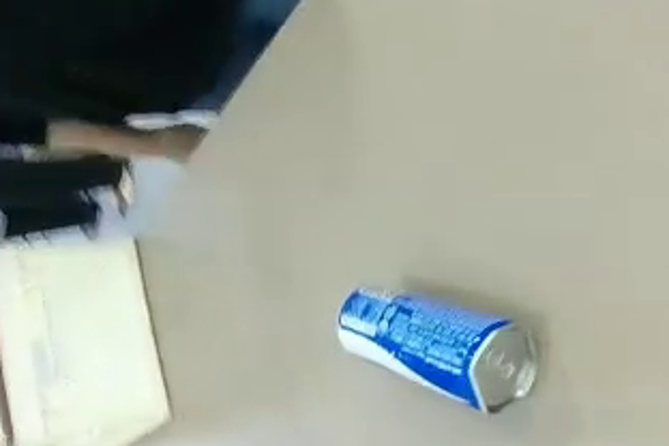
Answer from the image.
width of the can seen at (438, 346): 5 cm
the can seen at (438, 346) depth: 41 cm
